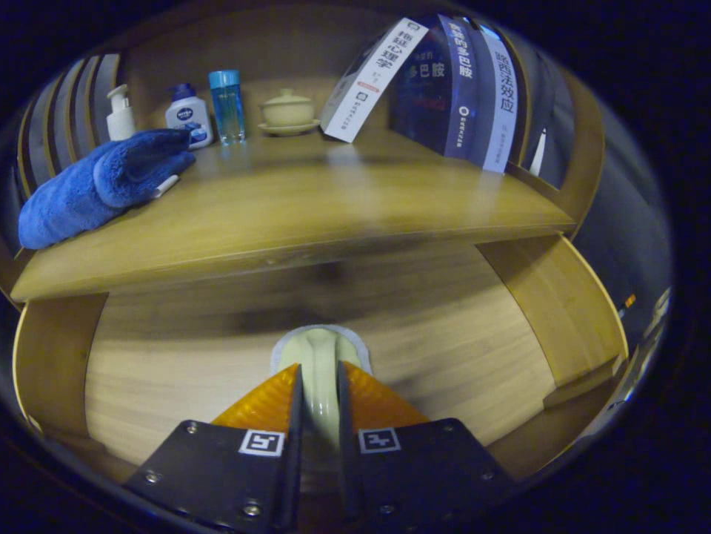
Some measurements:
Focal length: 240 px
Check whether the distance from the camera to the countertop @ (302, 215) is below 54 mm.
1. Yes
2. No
2
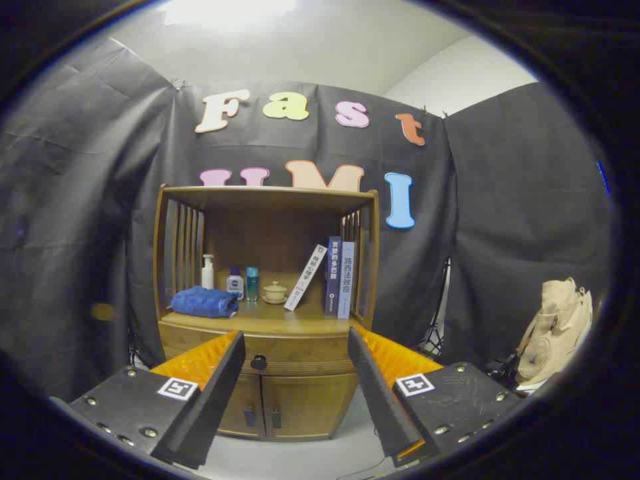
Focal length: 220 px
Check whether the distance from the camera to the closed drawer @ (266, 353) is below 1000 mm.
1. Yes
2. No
1
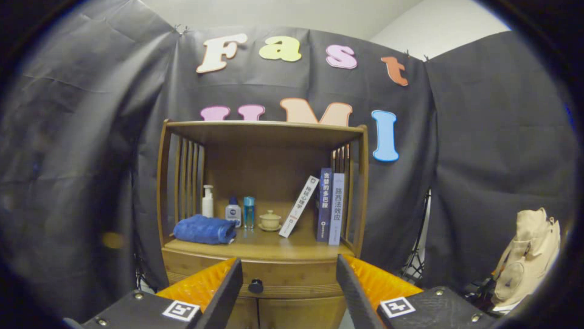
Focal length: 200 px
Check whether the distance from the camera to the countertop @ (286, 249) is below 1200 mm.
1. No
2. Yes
2
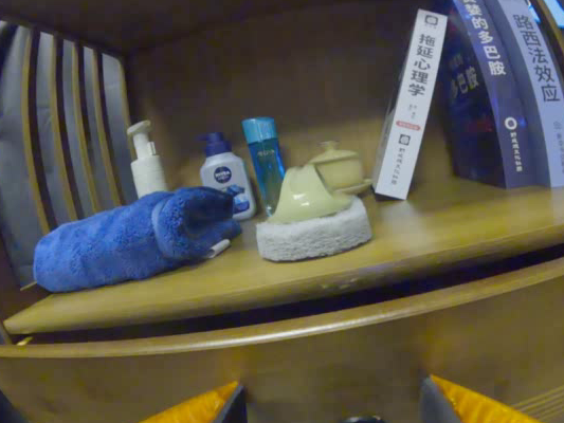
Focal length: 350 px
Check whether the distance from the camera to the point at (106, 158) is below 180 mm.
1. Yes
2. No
2
